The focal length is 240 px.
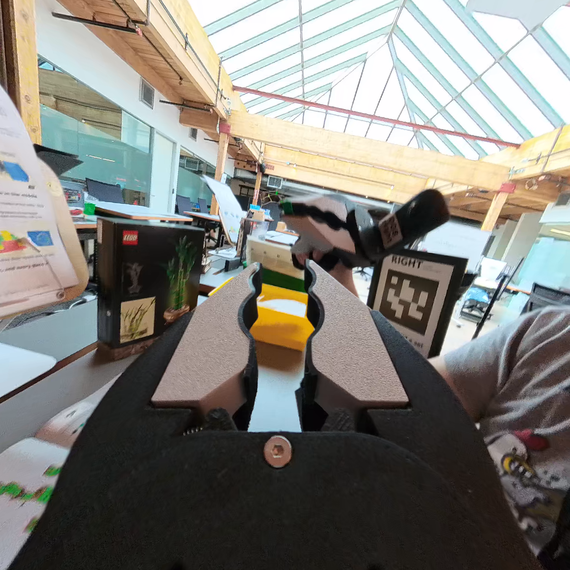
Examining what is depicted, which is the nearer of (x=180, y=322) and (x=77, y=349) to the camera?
(x=180, y=322)

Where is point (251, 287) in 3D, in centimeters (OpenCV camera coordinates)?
(-1.5, 0.1, 10.9)

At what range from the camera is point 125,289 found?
1.435 ft

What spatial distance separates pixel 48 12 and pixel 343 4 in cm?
444.7

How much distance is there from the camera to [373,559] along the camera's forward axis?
3.8 cm

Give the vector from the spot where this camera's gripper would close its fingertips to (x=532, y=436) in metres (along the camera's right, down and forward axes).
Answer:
(0.296, 0.196, 0.133)

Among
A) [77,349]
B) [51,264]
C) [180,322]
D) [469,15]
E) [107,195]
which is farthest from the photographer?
[469,15]

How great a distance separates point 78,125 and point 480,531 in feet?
19.255

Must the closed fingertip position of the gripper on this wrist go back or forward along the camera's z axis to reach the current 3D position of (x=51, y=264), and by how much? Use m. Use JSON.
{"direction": "forward", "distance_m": 0.226}

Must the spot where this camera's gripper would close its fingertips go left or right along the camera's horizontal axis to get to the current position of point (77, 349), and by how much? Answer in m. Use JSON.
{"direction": "left", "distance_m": 0.405}

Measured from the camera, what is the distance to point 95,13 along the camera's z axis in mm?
3688

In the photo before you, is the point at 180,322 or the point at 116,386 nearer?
the point at 116,386

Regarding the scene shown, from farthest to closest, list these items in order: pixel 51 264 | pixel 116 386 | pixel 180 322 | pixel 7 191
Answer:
1. pixel 51 264
2. pixel 7 191
3. pixel 180 322
4. pixel 116 386

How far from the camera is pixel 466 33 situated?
4063mm

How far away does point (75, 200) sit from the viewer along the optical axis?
1.826m

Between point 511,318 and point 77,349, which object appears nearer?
point 77,349

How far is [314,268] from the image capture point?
122 mm

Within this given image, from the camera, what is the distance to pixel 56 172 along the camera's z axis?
4.906 feet

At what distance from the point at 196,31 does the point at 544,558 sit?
6313 mm

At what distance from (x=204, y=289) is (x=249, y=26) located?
5942 mm

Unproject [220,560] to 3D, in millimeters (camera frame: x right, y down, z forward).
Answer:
(-10, 43, 38)

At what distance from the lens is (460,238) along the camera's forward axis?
346.7 centimetres

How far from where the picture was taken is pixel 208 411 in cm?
6.4

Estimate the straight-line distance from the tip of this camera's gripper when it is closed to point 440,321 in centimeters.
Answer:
61.2

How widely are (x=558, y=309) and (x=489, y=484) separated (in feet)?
1.406

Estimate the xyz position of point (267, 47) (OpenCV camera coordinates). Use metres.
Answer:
(-0.365, -4.914, 4.945)

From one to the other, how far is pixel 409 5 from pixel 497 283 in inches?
196.36
